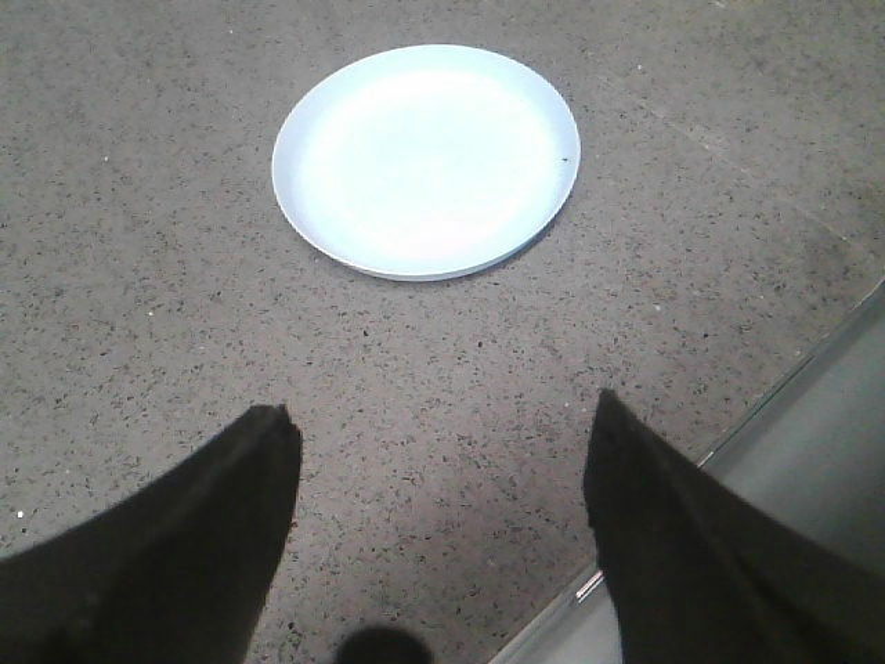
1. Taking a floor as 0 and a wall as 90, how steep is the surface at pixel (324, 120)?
~24 degrees
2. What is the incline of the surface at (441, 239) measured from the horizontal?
~1 degree
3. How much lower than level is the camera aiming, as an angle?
~61 degrees
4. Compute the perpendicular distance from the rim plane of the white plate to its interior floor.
~1.5 centimeters
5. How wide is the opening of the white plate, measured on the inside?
~17.0 centimeters
